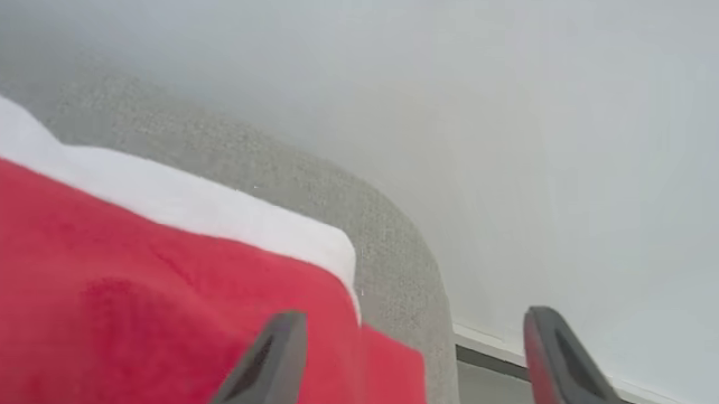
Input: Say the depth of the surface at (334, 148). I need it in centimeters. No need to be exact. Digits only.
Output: 44
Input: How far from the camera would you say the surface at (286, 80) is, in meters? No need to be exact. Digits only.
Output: 0.41
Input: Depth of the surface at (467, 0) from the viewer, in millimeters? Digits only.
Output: 360
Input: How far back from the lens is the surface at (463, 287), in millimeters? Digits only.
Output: 530
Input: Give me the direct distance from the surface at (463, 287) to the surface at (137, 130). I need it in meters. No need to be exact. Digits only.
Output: 0.34
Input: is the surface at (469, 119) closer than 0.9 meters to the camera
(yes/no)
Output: Yes.
